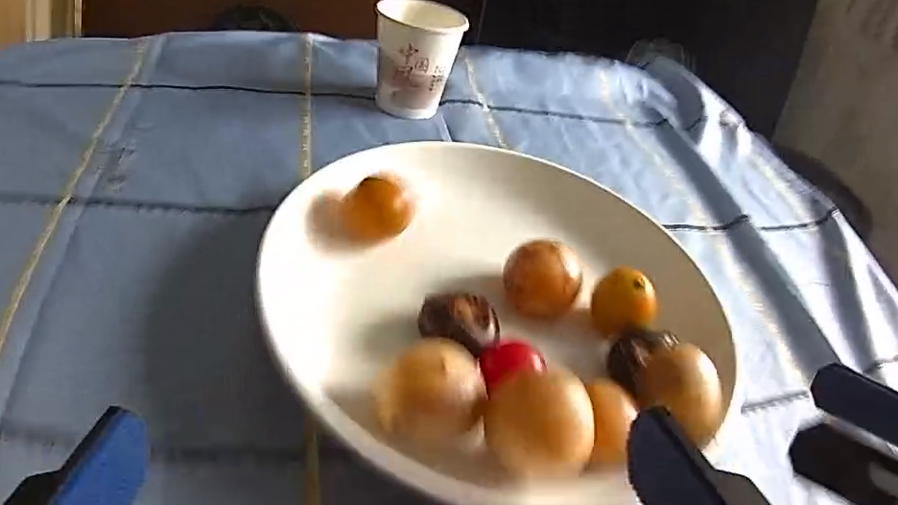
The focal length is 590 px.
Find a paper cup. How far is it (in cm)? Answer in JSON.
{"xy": [418, 35], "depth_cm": 42.6}
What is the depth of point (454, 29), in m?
0.429
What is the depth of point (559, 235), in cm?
37.6
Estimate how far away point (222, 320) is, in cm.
28.9
